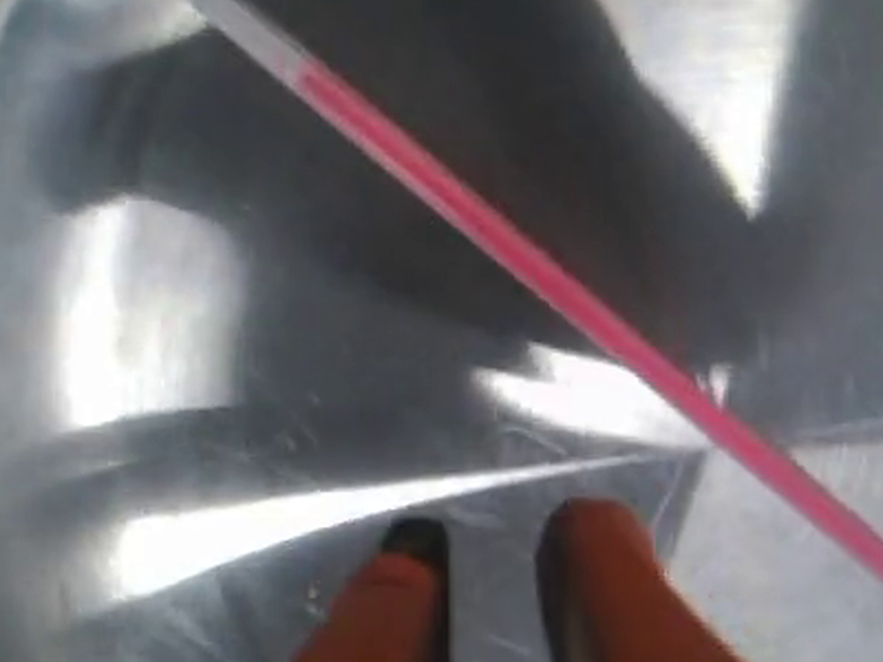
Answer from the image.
> For the fingers to point straight at the stick at (608,321), how much horizontal and vertical travel is needed?
right by 0.018 meters, up by 0.008 meters
> Looking at this photo, what's the depth of the stick at (608,321)?
approximately 0.180 meters
> Tell me how far into the scene the plate at (36,354) sits, measured from the camera.
approximately 0.185 meters
> How far laterally do the gripper fingers have to travel to be aligned with the plate at (36,354)?
left by 0.078 meters
